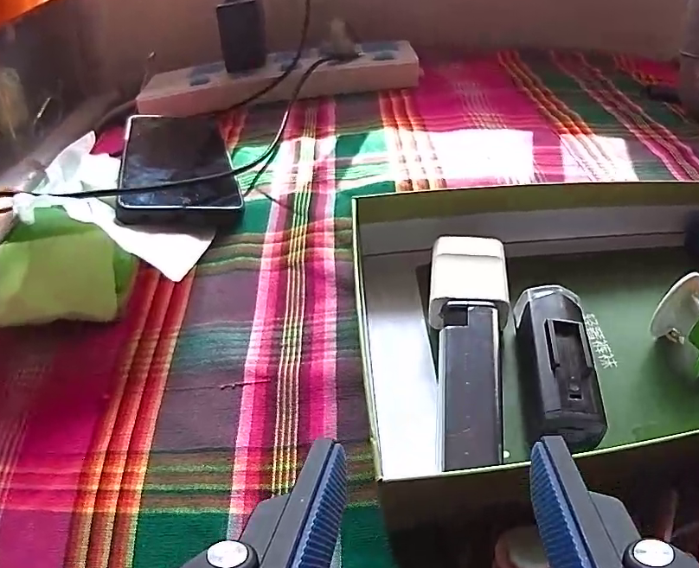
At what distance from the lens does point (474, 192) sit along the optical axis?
0.247 metres

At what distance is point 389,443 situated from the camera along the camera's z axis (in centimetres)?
18.5

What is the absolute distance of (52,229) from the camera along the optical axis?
0.223 m

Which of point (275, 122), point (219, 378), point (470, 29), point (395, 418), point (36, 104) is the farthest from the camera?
point (470, 29)

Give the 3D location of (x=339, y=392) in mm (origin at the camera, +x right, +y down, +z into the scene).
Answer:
(-4, 42, 208)

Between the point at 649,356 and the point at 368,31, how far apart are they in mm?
470

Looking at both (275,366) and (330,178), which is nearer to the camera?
(275,366)

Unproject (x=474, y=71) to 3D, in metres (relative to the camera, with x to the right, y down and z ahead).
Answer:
(0.115, -0.209, 0.480)

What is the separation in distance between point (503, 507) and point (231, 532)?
0.092m

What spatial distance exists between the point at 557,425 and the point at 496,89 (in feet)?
1.176

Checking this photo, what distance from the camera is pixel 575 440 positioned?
0.533ft

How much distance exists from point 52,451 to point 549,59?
560 mm

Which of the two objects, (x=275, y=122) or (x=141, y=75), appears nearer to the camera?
(x=275, y=122)

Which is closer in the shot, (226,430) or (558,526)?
(558,526)

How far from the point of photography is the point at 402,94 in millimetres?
438

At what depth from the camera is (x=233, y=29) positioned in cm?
42.9

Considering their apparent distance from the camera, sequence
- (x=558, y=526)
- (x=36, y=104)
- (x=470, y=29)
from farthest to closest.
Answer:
(x=470, y=29)
(x=36, y=104)
(x=558, y=526)

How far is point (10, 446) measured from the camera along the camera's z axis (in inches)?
7.89

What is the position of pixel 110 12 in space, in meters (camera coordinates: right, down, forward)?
(-0.290, -0.315, 0.521)

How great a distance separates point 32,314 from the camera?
0.774ft

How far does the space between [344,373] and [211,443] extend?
6.1 centimetres

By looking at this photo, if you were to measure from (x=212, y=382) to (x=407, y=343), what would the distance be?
0.278 feet

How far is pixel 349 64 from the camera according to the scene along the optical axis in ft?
1.451
